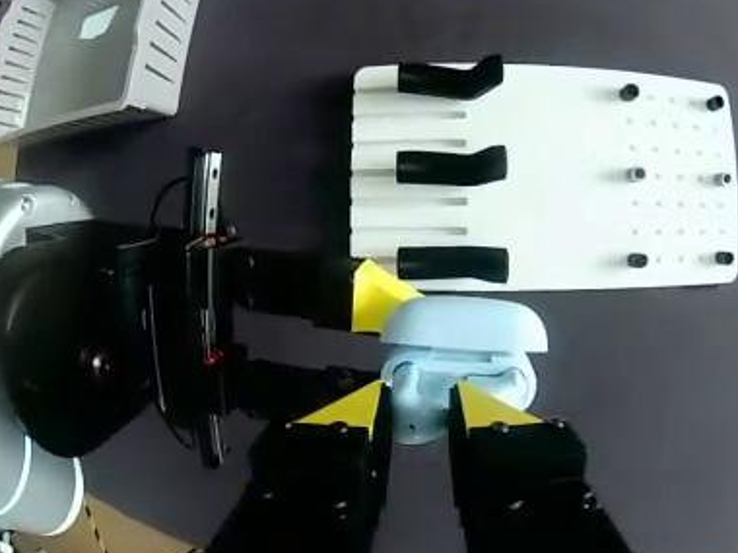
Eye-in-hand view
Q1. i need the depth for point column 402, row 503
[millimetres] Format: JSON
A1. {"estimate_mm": 303}

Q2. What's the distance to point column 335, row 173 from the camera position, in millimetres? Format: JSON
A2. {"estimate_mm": 288}

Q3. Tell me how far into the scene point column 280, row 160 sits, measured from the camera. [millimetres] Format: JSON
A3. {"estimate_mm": 296}

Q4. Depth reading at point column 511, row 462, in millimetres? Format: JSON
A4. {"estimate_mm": 73}

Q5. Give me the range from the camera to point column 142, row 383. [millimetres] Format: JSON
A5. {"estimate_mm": 140}

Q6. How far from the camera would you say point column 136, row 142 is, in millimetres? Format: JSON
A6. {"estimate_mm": 328}

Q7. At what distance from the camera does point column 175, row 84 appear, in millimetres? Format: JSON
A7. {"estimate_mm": 304}

